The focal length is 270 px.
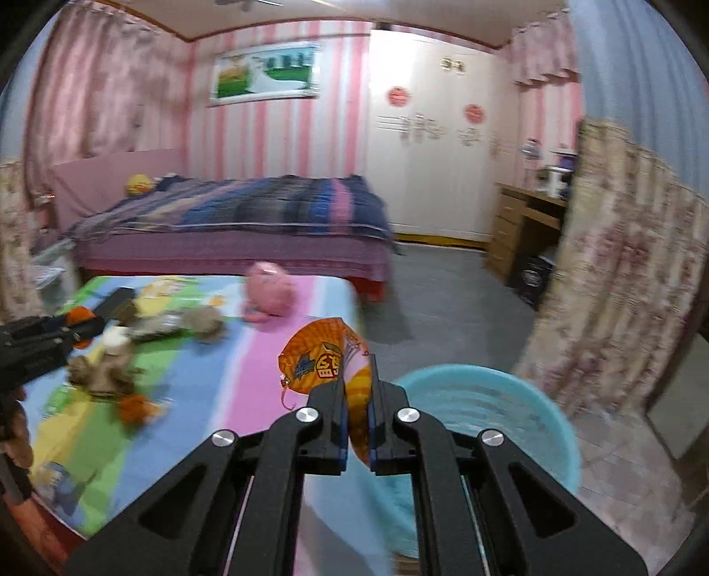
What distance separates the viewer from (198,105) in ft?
7.638

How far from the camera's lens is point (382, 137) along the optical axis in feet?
7.115

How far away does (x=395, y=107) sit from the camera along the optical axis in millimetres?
2037

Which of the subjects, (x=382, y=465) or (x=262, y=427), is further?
(x=262, y=427)

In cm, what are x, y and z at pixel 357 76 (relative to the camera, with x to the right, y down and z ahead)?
(2.4, -237.0, 233.9)

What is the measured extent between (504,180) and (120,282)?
3004 mm

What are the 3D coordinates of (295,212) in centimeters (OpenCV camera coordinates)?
(-26.2, -34.5, 114.4)

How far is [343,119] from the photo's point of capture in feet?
8.490

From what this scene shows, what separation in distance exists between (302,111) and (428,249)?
6.708 feet

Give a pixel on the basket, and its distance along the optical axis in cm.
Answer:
(501, 412), 32.1 cm

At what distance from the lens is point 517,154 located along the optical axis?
219.7 cm

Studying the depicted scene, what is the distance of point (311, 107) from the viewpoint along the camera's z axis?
250.1cm

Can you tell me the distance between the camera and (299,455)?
6.6 centimetres

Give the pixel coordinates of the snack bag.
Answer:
[326,361]

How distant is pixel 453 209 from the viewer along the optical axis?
8.116 feet

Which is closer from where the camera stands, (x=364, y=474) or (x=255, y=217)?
(x=364, y=474)

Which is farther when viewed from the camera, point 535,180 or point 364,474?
point 535,180

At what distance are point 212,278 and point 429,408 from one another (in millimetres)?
489

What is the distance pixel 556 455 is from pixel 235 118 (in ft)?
11.670
